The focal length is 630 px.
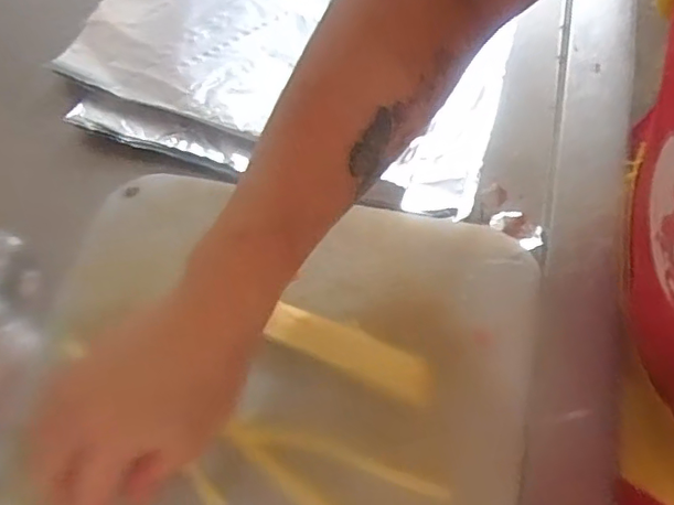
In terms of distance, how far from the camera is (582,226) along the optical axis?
42.3 cm

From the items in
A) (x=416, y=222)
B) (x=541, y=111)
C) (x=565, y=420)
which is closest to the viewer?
(x=565, y=420)

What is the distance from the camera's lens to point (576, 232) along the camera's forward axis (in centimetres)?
42.1

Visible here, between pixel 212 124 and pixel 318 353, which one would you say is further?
pixel 212 124

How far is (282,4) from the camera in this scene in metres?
0.528

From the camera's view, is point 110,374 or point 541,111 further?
point 541,111

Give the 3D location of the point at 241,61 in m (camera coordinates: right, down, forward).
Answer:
(-0.076, -0.152, 0.502)

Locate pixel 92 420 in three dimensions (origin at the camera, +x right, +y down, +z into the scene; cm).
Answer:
(-11.4, 7.8, 29.5)

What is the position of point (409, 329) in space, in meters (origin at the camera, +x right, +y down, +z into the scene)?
(0.044, 0.046, 0.381)

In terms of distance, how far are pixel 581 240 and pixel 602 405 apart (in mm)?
107

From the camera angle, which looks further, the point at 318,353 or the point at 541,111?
the point at 541,111

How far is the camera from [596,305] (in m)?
0.390

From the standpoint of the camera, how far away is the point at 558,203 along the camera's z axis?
437 millimetres

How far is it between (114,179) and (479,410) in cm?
59.5

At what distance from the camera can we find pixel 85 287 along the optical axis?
0.408 metres

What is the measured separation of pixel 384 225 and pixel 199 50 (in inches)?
8.62

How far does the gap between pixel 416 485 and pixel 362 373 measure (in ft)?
0.220

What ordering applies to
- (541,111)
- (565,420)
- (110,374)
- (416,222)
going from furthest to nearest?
(541,111), (416,222), (565,420), (110,374)

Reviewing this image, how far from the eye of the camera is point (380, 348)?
1.226ft

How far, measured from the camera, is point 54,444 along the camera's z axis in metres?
0.323

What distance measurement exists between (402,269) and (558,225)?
113mm

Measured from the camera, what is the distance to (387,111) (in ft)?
1.013

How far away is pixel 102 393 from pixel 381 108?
18.9 cm
